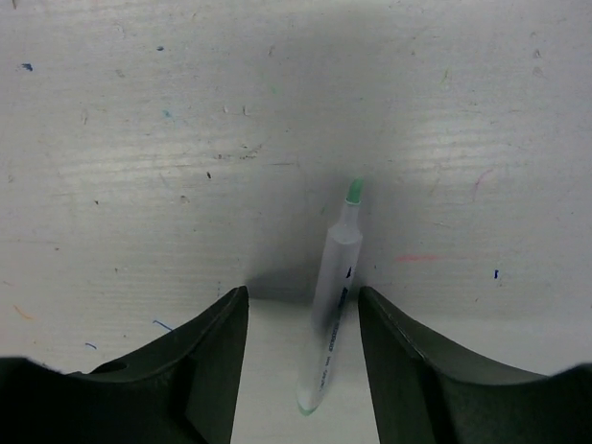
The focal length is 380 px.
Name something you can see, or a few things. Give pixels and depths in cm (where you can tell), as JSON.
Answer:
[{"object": "clear plastic green-tipped pen", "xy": [329, 308]}, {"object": "white table", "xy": [280, 86], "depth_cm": 11.8}]

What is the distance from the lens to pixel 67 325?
6.79 inches

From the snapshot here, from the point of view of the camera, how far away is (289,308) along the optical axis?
0.512 feet

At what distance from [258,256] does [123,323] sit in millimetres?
74

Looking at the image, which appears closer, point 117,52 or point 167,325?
point 117,52

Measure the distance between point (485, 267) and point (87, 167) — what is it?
5.93 inches

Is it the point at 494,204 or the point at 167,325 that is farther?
the point at 167,325

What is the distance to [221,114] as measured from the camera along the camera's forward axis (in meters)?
0.12

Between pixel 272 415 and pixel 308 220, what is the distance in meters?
0.11

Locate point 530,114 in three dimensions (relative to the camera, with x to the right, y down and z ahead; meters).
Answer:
(0.073, -0.033, 0.115)

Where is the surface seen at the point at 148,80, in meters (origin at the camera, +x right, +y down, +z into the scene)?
(-0.047, -0.045, 0.121)

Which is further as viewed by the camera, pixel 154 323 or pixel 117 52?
pixel 154 323

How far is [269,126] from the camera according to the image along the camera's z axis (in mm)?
124

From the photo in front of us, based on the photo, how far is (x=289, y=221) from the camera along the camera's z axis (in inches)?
5.46

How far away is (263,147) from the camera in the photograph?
12.8 cm

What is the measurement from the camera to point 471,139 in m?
0.12

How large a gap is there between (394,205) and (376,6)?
6.2 centimetres

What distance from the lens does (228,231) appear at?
143mm
